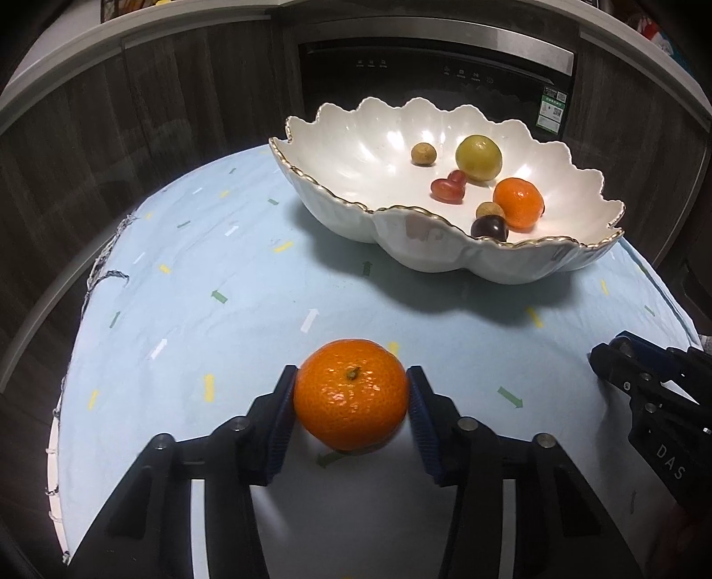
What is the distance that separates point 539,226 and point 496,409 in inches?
6.52

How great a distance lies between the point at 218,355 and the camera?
0.133 meters

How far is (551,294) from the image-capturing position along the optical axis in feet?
0.500

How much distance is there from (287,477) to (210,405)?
0.171 ft

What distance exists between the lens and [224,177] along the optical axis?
275 mm

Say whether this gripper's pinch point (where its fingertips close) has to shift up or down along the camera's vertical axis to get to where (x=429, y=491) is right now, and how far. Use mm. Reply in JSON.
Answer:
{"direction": "down", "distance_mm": 44}

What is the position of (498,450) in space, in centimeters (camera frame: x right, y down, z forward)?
(4.2, 4.2, 6.1)

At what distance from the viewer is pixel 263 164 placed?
291 mm

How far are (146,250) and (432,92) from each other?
0.538 metres

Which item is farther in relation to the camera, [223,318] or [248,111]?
[248,111]

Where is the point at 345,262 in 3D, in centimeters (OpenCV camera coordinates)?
(-0.4, -2.6, 17.5)

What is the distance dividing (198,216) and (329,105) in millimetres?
173

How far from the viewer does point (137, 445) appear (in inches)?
3.79

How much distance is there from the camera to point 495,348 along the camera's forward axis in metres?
0.132

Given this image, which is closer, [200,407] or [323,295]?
[200,407]

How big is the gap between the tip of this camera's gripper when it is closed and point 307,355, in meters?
0.024

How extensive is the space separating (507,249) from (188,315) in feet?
0.585

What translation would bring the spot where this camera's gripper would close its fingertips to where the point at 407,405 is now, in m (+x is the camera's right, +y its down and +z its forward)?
(0.022, 0.006, -0.028)

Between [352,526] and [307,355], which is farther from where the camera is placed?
[307,355]

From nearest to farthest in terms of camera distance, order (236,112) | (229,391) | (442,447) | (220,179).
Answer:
(442,447), (229,391), (220,179), (236,112)

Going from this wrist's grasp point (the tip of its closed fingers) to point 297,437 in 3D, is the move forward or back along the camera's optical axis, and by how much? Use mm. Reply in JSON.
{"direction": "back", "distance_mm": 22}

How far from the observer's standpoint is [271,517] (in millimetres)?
84

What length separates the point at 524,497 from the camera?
5.1 cm

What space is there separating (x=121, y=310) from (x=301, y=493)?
180 mm

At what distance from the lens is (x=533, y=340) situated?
133mm

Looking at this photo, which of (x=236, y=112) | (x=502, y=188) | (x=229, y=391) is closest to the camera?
(x=229, y=391)

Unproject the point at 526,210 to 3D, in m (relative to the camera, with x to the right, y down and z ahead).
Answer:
(0.133, -0.070, 0.169)
